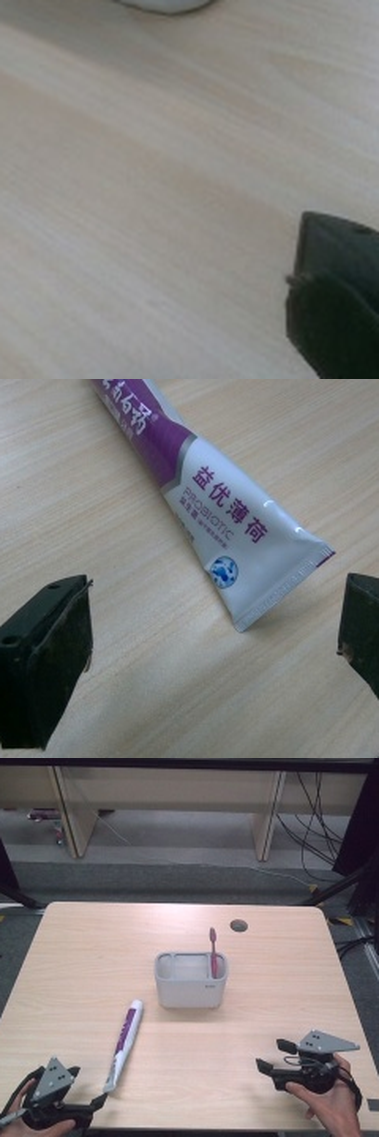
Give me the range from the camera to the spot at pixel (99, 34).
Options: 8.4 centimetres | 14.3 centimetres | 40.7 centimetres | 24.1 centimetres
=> 24.1 centimetres
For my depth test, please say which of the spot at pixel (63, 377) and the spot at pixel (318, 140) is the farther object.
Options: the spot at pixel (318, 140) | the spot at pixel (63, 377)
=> the spot at pixel (318, 140)
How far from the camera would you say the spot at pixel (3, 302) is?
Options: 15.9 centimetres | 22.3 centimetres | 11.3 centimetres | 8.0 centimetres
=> 15.9 centimetres
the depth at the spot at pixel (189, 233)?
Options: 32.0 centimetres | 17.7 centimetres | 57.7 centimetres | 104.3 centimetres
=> 17.7 centimetres
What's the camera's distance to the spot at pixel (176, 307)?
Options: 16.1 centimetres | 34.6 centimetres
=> 16.1 centimetres
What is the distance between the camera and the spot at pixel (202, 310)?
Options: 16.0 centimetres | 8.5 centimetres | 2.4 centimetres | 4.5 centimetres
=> 16.0 centimetres
